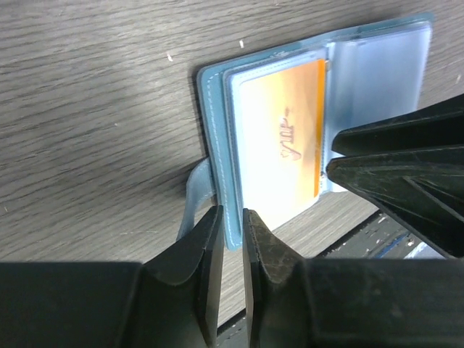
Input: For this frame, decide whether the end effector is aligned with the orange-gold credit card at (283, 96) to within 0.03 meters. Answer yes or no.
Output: No
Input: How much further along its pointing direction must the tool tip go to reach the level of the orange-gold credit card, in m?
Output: 0.043
